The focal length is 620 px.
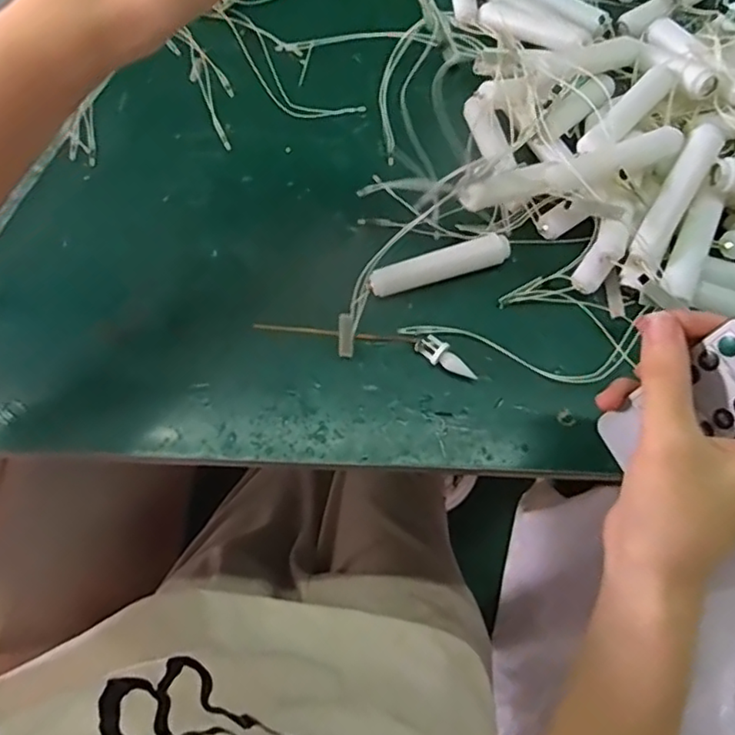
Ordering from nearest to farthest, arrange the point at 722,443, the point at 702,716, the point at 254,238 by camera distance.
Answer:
the point at 722,443 → the point at 254,238 → the point at 702,716

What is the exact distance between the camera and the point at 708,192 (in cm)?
35.8

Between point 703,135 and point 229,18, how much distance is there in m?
0.35

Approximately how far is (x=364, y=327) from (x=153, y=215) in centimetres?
17.2

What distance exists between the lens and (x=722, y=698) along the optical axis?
516 mm

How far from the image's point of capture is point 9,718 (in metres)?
0.27

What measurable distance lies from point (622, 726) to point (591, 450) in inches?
5.29

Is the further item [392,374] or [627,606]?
[392,374]

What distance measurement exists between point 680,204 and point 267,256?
25.7 centimetres

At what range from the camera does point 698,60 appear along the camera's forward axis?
38.6 cm

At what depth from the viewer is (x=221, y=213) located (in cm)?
42.2

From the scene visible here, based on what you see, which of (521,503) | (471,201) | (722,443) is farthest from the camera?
(521,503)

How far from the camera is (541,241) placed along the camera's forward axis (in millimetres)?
394

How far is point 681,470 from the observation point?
0.24 meters

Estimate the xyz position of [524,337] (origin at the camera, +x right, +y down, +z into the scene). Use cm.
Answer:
(9.8, -1.9, 38.1)

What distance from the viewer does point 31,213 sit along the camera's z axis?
0.42 m

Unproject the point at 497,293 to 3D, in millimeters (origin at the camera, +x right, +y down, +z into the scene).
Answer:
(81, -47, 385)

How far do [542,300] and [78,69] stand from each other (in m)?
0.27

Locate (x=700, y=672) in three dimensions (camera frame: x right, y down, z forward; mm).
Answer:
(294, 269, 556)

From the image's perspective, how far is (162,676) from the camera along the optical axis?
1.215 ft

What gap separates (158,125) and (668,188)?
1.145ft

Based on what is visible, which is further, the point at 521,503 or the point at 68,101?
the point at 521,503

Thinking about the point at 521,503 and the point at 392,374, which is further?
the point at 521,503
